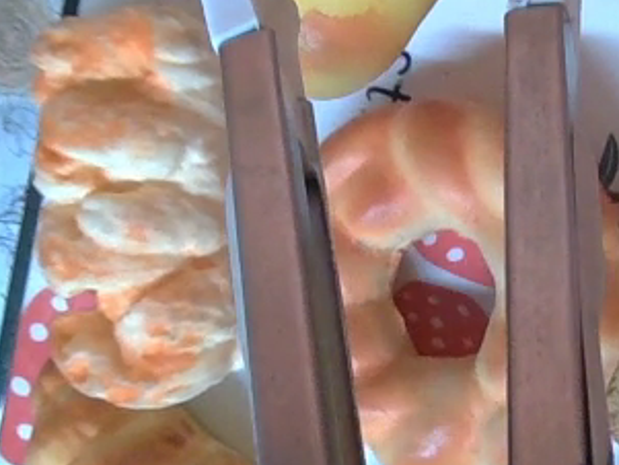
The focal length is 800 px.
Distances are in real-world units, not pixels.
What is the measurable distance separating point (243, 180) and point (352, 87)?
72mm

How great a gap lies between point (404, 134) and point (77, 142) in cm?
8.7

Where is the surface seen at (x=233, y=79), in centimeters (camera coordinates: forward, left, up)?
(9.5, 0.8, 1.7)

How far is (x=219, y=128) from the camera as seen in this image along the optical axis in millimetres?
228

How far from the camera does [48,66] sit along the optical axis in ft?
0.76

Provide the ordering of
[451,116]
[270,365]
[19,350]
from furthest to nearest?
[19,350] > [451,116] > [270,365]

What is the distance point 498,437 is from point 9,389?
0.575 ft

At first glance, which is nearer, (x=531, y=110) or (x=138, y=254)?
(x=531, y=110)

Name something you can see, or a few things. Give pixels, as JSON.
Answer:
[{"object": "ring", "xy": [467, 291]}]

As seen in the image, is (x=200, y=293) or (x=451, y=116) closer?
(x=451, y=116)

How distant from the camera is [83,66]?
228 mm

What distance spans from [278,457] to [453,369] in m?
0.13

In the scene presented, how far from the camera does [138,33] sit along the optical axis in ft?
0.73

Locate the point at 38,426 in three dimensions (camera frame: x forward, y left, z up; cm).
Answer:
(25.7, 8.3, -6.0)

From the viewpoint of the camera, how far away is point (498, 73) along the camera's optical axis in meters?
0.23

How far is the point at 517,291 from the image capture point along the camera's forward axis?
8.2 centimetres

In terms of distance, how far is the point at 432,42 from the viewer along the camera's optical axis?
23.4cm

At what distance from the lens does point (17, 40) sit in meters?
0.29
